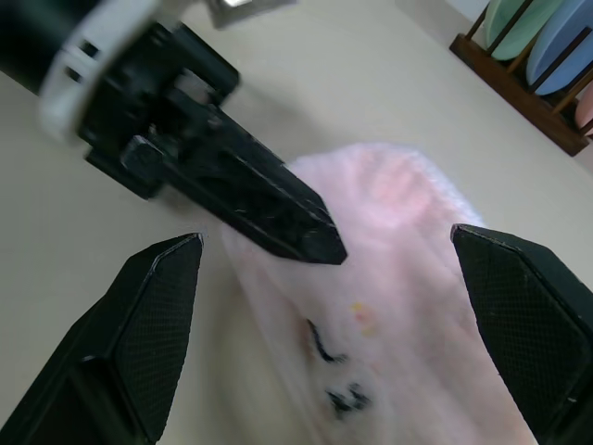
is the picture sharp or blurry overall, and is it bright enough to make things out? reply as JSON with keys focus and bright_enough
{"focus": "somewhat blurry", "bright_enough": true}

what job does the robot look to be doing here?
It looks like it's handling a soft pink cloth, maybe to fold it or wipe the surface.

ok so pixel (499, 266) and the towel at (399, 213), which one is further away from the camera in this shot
The towel at (399, 213) is more distant.

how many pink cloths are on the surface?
just one

